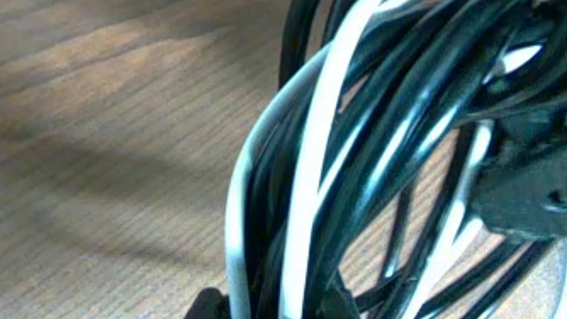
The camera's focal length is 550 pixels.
Tell me the distance from the camera to the surface at (72, 172). -> about 22.6 centimetres
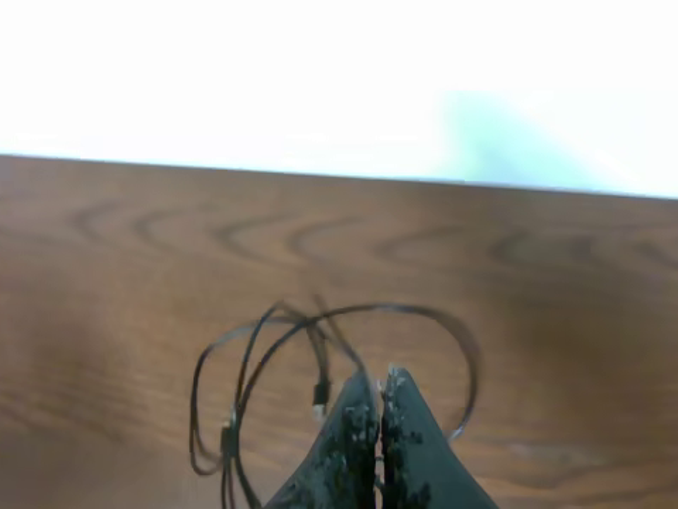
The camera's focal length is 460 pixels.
Tell me the distance from the camera to the surface at (43, 249). -> about 60.3 centimetres
